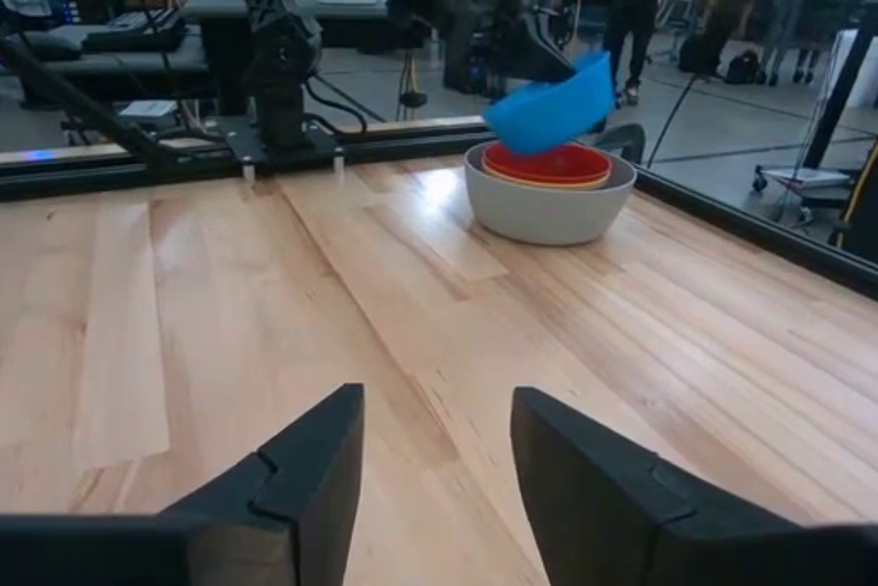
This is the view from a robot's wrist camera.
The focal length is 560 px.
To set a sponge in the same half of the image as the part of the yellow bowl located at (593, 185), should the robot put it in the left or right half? right
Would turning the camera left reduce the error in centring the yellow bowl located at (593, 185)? no
